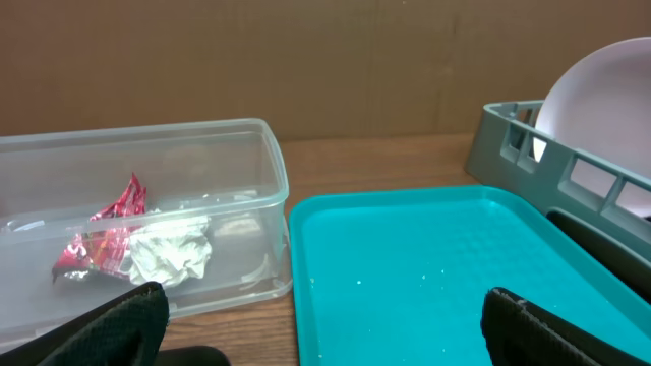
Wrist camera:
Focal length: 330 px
the white bowl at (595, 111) distance to camera: 378 mm.
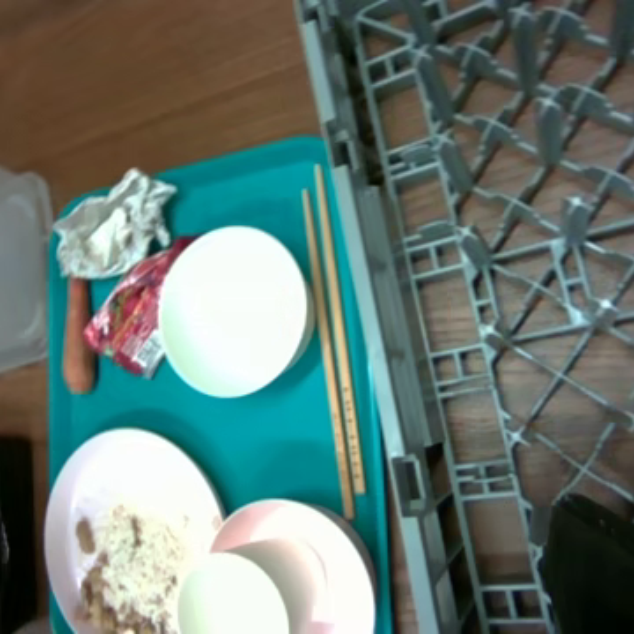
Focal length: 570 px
the white plate at (131, 469) distance to camera: 471 mm.
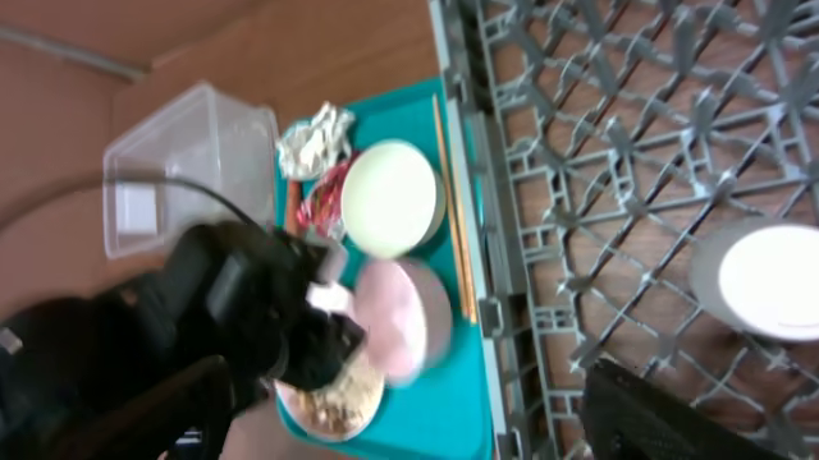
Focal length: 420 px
the pinkish bowl at (402, 308) distance to camera: 403 mm.
